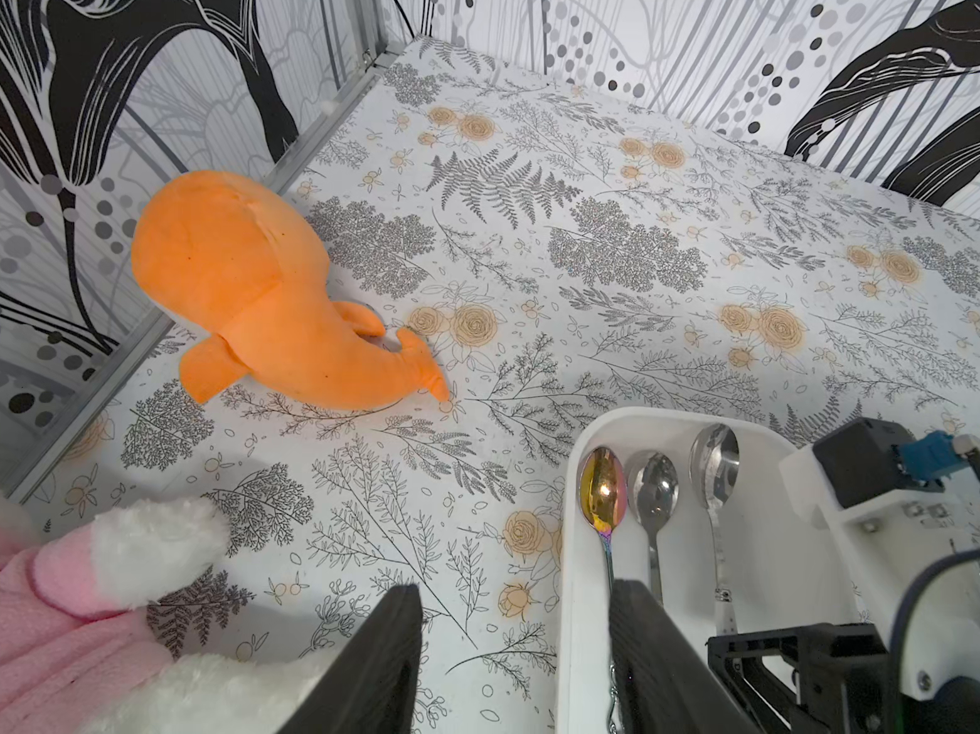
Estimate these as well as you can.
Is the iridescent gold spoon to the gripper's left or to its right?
right
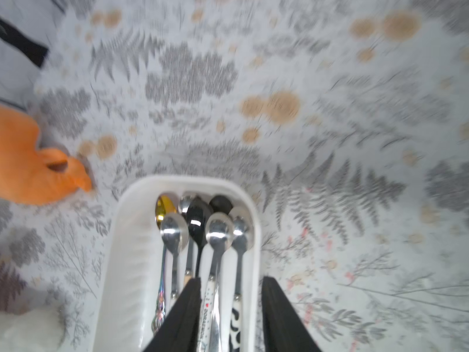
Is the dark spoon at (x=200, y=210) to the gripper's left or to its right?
left
